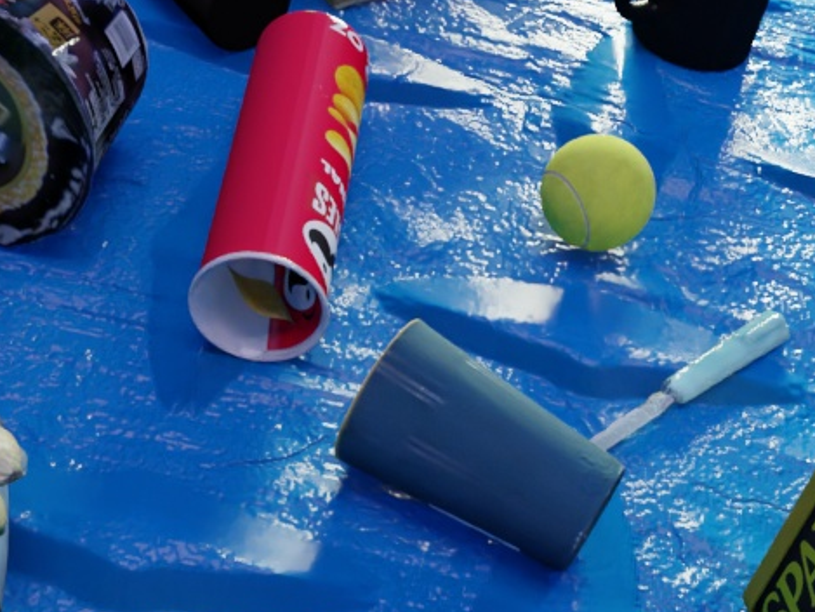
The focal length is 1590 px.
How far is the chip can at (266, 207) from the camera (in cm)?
85.8
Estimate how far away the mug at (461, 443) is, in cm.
75.0
